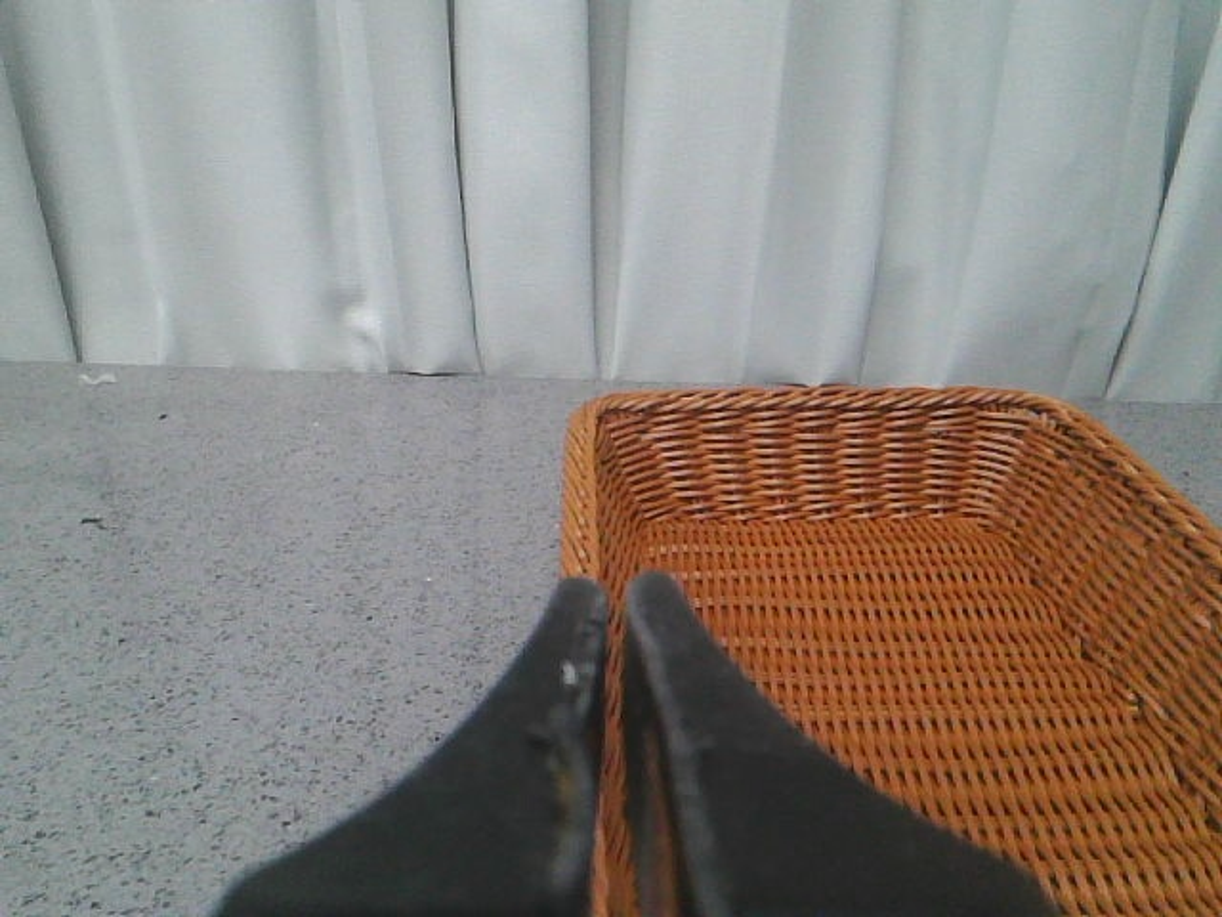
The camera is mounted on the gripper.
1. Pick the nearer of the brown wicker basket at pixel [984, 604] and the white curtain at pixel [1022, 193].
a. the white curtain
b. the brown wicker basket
b. the brown wicker basket
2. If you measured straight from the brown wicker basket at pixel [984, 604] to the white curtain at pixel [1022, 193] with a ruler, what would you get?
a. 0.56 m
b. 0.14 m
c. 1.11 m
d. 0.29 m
d. 0.29 m
